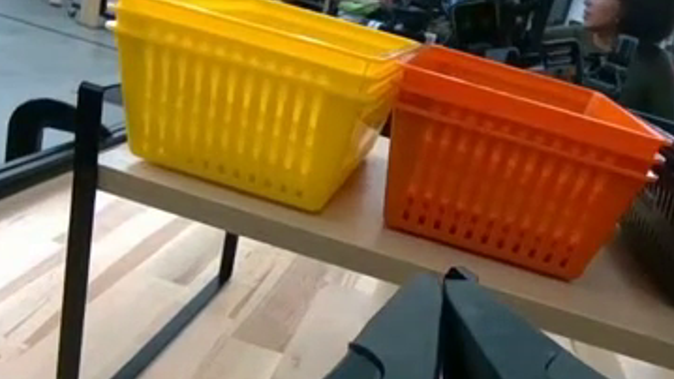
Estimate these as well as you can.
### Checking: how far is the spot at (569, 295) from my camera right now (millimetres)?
roughly 255mm

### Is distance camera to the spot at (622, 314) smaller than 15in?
yes

